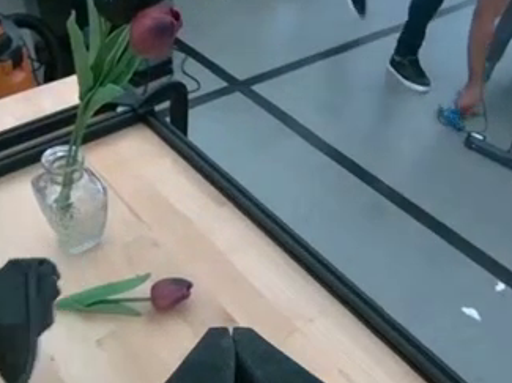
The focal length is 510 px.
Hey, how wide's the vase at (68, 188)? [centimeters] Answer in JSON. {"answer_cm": 7.1}
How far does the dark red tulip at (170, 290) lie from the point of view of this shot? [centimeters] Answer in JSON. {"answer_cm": 55.2}
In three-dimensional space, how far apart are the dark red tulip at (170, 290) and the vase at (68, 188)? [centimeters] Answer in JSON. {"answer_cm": 15.7}
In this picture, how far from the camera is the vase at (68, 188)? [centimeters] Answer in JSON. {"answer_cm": 55.1}
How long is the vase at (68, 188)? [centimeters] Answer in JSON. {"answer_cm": 12.6}
